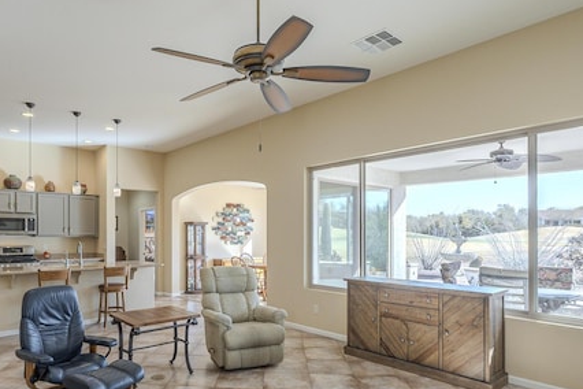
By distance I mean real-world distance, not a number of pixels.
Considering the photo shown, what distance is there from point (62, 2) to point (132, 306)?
4.71 m

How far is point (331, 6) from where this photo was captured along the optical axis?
3434 mm

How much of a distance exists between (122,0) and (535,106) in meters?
3.71

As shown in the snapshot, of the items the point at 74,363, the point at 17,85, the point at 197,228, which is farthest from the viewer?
the point at 197,228

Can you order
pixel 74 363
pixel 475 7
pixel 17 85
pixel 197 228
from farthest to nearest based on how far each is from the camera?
pixel 197 228
pixel 17 85
pixel 475 7
pixel 74 363

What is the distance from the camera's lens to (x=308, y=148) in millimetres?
5799

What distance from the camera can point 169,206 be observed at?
336 inches

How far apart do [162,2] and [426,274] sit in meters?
3.97

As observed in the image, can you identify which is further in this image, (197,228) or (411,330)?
(197,228)

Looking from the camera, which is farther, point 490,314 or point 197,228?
point 197,228

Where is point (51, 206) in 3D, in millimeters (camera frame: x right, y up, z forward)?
(-4902, -233, 7421)

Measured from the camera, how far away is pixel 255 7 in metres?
3.36

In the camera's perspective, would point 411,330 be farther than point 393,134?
No

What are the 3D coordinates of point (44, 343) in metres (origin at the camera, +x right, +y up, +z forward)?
(-2.05, -1.23, 2.91)

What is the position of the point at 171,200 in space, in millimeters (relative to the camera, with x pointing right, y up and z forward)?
(-2685, -150, 8456)

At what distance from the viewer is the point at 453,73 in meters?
4.47

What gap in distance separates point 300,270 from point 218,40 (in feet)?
11.0

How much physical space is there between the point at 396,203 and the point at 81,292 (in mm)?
4788

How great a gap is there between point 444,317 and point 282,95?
2610 millimetres

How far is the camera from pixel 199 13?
3.38m

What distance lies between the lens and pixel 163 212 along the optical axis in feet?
28.5

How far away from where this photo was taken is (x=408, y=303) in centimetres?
418

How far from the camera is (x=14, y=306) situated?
4.92 m
